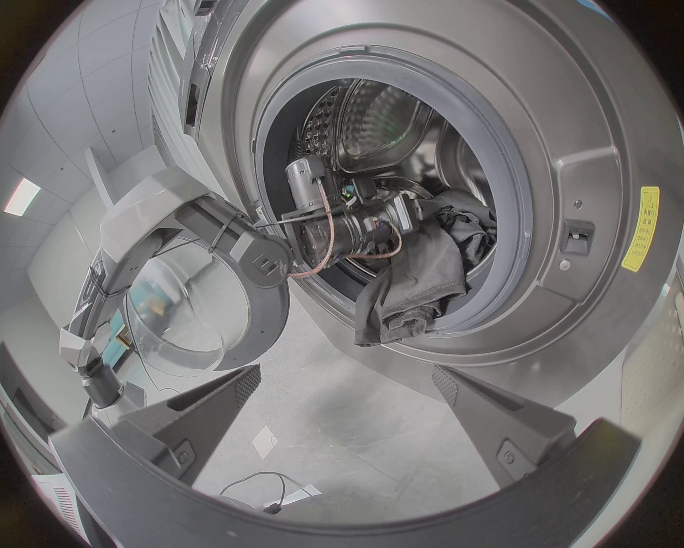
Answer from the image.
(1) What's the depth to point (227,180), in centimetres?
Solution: 29.1 cm
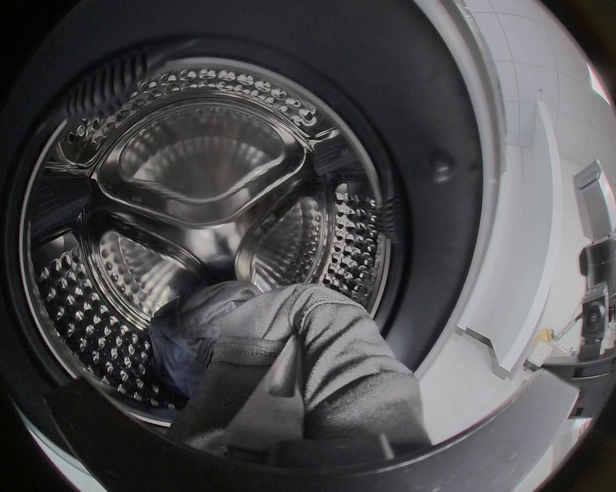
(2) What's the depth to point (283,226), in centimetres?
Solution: 33.4 cm
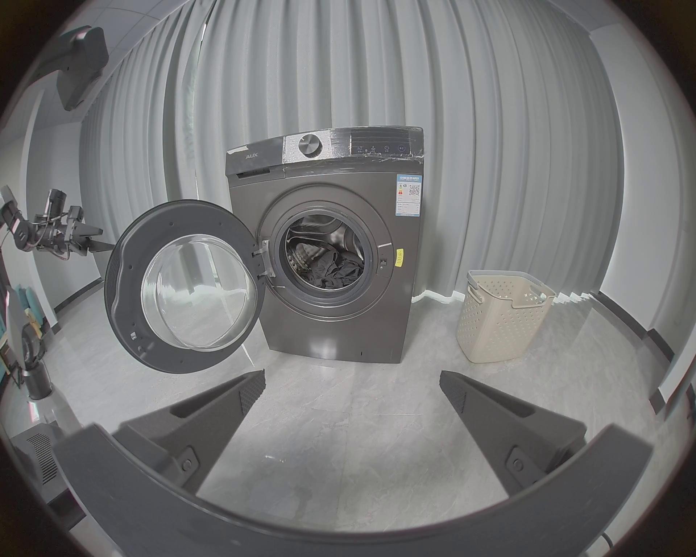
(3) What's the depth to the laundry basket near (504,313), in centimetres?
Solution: 56.6 cm
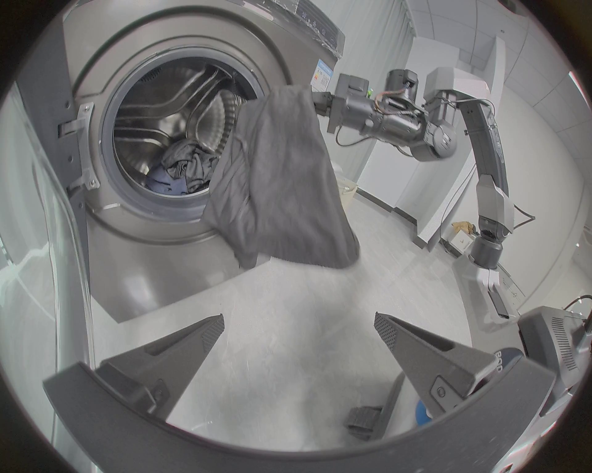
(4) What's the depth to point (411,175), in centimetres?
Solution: 181.3 cm
